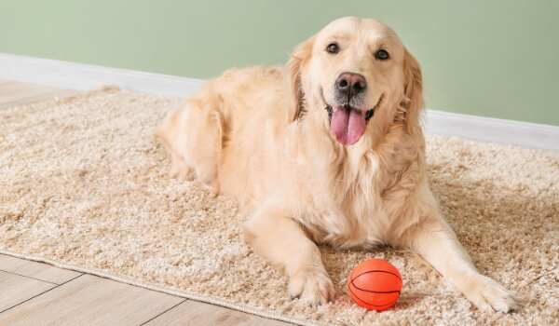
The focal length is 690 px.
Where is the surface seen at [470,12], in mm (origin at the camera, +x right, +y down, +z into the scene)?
(1025, -805, 3693)

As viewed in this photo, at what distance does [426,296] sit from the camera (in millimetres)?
2059

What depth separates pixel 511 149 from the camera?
3.69 meters

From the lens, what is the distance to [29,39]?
5.62m

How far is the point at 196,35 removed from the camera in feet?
15.6

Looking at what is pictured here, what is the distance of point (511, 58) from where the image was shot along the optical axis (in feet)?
12.0

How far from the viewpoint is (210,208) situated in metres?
2.87

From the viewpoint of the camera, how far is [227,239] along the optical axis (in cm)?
251

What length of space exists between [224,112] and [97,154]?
0.79 m

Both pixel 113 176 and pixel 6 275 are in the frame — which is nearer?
pixel 6 275

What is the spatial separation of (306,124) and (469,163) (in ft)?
4.46

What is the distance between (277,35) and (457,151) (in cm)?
141

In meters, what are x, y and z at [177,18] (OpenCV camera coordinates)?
(-0.71, -1.01, 4.80)

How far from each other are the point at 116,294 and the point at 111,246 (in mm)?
352

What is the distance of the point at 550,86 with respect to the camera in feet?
11.8

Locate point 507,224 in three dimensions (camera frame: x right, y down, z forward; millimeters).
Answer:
(875, 238, 2650)

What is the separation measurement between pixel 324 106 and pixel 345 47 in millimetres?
208

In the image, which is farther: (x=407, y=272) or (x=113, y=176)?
(x=113, y=176)

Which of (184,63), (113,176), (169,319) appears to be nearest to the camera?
(169,319)

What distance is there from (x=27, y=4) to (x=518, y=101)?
3.91 m

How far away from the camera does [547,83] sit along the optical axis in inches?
142

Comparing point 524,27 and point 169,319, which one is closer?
point 169,319

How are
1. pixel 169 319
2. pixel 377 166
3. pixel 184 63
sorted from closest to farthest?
pixel 169 319
pixel 377 166
pixel 184 63
